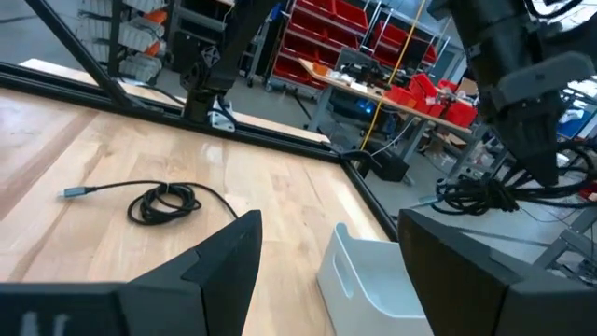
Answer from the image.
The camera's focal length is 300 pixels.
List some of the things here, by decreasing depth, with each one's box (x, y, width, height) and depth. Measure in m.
- red plastic bin: [317, 47, 23, 22], 3.865 m
- red plastic bin: [373, 21, 35, 27], 3.830 m
- red plastic bin: [326, 26, 32, 23], 3.806 m
- red plastic bin: [273, 57, 38, 27], 3.796 m
- red plastic bin: [281, 35, 37, 27], 3.730 m
- red plastic bin: [333, 0, 35, 34], 3.721 m
- red shelving rack: [267, 0, 101, 96], 3.709 m
- red plastic bin: [287, 10, 40, 31], 3.640 m
- red plastic bin: [409, 74, 28, 25], 2.675 m
- red plastic bin: [386, 85, 31, 23], 2.617 m
- wooden workbench: [298, 59, 173, 74], 2.487 m
- wooden workbench: [0, 89, 386, 247], 0.424 m
- white plastic bin: [317, 223, 116, 113], 0.402 m

